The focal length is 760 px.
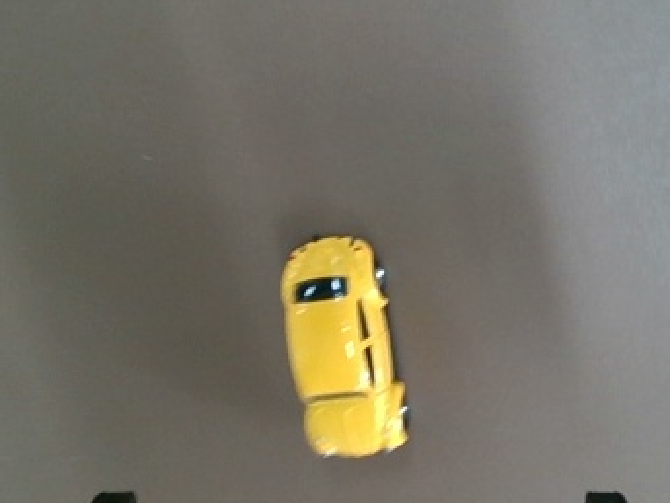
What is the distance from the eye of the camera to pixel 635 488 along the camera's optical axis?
343 mm

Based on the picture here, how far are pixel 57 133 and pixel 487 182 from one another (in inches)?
8.74

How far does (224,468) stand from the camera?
0.40 metres

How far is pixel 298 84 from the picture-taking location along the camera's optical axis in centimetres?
36.2

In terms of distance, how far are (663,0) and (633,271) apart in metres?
0.12

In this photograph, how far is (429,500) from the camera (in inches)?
14.72

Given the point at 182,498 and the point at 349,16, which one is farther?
the point at 182,498

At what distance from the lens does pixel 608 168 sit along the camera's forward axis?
32.7cm

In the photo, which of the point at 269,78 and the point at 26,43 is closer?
the point at 269,78

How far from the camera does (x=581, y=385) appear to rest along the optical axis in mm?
344

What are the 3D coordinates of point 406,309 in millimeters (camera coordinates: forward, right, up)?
(363, 35, -27)

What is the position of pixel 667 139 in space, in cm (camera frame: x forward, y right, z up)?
(31.7, 14.6, 4.9)

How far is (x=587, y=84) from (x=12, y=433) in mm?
354

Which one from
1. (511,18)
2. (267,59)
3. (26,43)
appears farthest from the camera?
(26,43)

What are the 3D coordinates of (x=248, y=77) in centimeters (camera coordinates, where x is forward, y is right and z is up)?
(36.8, -4.1, 8.5)

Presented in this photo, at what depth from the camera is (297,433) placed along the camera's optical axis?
0.39 m

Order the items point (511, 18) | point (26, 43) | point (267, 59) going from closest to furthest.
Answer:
1. point (511, 18)
2. point (267, 59)
3. point (26, 43)

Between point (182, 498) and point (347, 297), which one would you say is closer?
point (347, 297)

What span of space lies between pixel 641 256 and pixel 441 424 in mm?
124

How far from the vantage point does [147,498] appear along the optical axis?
418 millimetres

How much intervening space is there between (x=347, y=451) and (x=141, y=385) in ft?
0.39

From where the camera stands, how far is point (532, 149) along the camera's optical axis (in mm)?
336

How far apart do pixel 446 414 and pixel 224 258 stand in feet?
0.44
